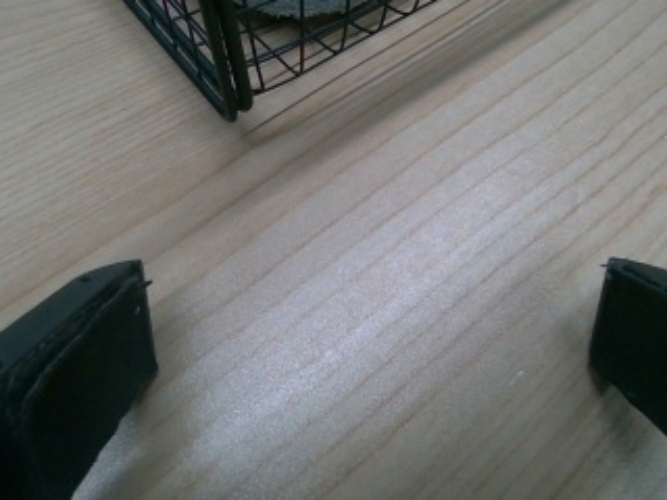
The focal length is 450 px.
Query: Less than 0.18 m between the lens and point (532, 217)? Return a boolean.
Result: True
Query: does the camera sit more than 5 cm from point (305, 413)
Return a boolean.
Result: True
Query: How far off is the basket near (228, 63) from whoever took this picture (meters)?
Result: Around 0.10 m.
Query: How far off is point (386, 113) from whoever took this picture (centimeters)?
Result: It's 13 cm away.
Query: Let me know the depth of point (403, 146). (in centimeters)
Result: 12 cm from the camera.
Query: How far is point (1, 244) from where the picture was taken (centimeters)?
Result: It's roughly 11 cm from the lens.
